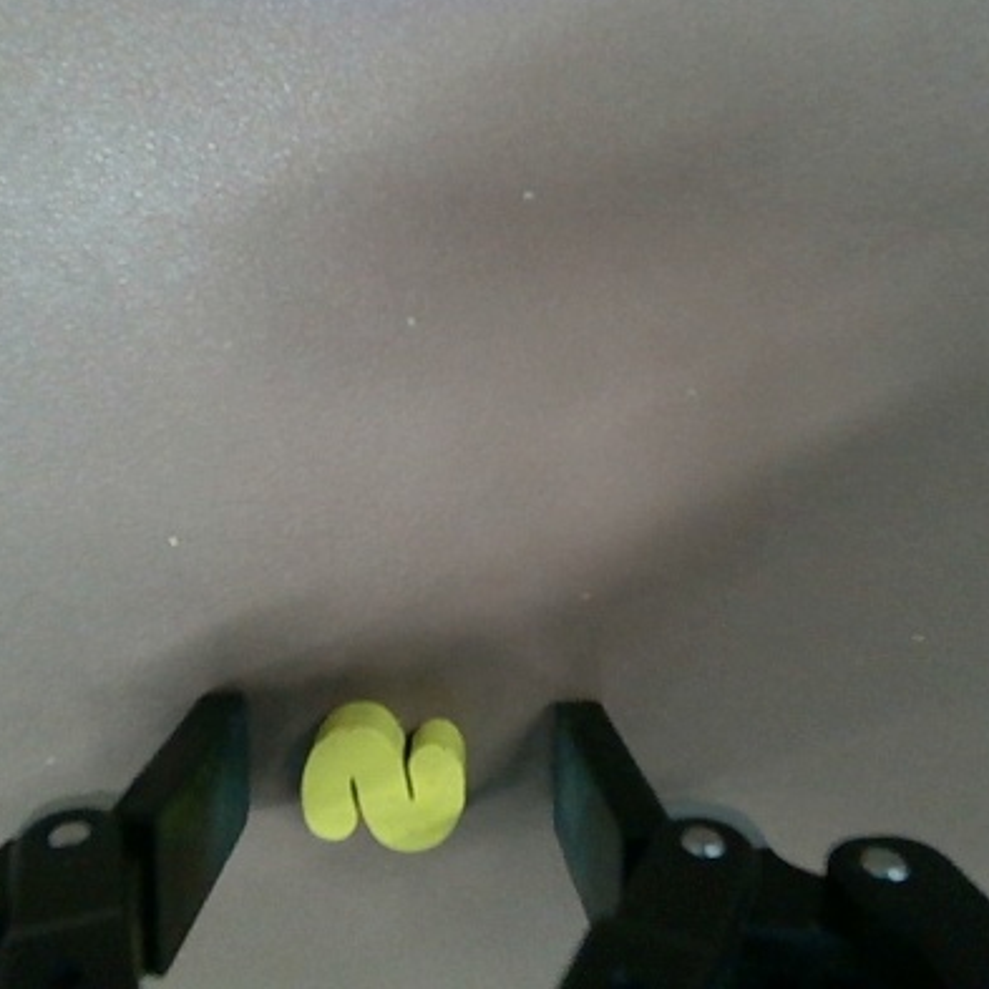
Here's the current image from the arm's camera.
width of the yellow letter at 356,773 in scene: 24 mm
